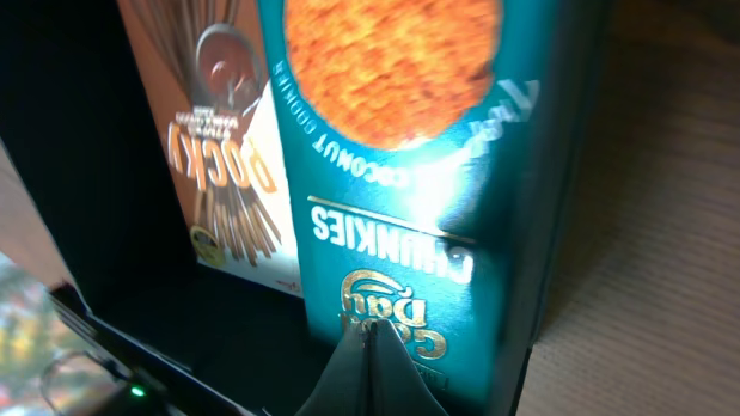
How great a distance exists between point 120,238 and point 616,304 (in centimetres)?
22.4

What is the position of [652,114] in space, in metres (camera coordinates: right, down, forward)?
(0.078, -0.026, 0.107)

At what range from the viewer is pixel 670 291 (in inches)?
4.96

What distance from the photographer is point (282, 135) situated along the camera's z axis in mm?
117

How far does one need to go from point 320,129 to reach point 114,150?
0.133 meters

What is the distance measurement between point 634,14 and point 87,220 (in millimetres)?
225

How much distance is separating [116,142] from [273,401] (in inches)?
5.51

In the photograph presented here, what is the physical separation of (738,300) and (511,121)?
0.100 meters

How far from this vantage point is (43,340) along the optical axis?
119.8cm

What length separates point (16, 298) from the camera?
1074mm

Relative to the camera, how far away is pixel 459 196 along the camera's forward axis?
0.311ft

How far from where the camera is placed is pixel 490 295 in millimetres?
102

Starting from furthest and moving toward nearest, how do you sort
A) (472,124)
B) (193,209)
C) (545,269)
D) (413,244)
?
(193,209), (545,269), (413,244), (472,124)

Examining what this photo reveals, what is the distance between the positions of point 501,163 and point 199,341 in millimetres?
149

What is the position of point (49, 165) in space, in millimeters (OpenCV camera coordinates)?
(-137, -18, 162)

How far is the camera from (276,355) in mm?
159

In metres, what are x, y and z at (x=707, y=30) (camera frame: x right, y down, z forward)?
(0.082, -0.043, 0.094)

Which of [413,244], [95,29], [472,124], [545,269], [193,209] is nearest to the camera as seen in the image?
[472,124]

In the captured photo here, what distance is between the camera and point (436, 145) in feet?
0.302

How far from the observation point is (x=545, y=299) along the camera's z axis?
0.489 feet

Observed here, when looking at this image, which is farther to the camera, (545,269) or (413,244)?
(545,269)

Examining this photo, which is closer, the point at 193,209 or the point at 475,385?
the point at 475,385

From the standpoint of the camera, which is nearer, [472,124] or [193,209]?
[472,124]
